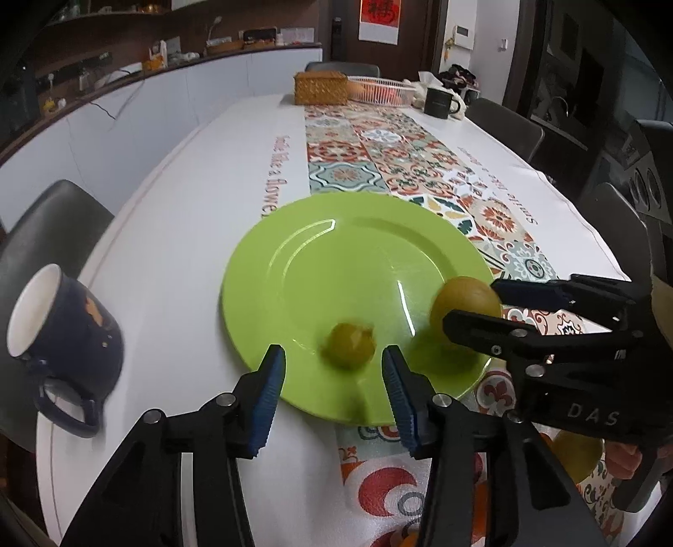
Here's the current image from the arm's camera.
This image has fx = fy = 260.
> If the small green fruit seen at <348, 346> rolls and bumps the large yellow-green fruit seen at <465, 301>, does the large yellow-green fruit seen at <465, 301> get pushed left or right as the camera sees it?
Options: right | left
right
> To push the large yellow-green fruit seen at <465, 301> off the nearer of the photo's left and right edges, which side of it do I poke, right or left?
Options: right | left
left
